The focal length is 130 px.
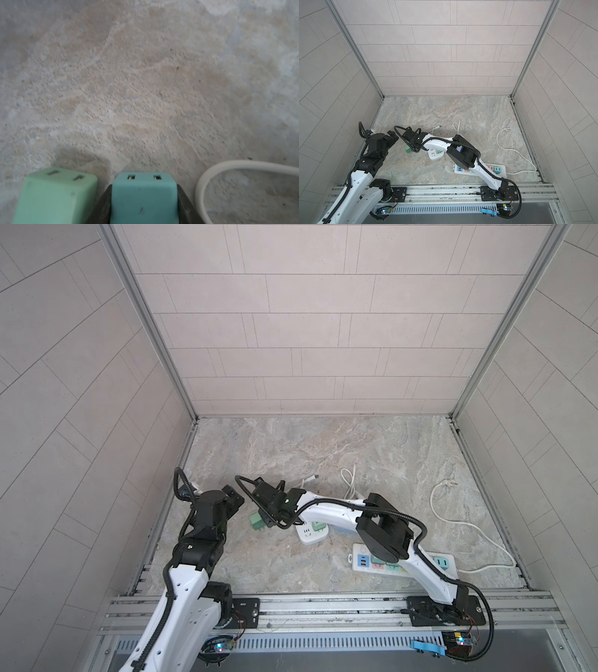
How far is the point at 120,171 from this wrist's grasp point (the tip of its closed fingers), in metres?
0.02

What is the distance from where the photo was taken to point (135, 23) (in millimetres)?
116

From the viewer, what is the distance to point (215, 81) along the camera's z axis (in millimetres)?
112

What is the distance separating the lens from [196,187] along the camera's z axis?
97 mm

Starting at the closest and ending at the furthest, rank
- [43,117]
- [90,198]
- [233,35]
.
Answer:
[90,198] → [43,117] → [233,35]

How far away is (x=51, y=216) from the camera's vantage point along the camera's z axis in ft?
0.21

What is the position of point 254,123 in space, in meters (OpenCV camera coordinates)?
(0.086, 0.009, 0.108)

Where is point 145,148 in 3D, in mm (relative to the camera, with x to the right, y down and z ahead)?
(-3, 28, 100)

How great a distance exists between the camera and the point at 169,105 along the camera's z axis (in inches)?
4.19

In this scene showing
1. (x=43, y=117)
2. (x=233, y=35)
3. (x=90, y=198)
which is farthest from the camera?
(x=233, y=35)

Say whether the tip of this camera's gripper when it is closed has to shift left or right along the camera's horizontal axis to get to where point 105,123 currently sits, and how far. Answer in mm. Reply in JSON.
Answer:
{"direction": "left", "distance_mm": 29}

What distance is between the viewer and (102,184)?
93mm

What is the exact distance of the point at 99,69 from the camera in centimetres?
10.7

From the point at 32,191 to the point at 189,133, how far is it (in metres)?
0.11

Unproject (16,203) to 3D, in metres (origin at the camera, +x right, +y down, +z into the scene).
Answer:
(-0.104, 0.067, 0.087)

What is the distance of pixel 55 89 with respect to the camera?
4.04 inches

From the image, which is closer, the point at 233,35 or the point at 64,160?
the point at 64,160

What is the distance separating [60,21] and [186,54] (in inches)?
4.53

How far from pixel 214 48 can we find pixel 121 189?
12.7 centimetres

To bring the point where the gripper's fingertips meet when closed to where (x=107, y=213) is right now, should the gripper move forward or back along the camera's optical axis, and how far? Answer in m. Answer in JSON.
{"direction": "back", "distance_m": 0.024}

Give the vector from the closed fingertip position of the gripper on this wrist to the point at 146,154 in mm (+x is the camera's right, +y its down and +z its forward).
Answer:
(4, -25, 9)

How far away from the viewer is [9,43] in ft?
0.35

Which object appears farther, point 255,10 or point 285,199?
point 255,10

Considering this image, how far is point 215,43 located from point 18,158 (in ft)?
0.61

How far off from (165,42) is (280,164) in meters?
0.13

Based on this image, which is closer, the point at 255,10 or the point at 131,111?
the point at 131,111

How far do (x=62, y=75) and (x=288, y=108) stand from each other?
0.19 metres
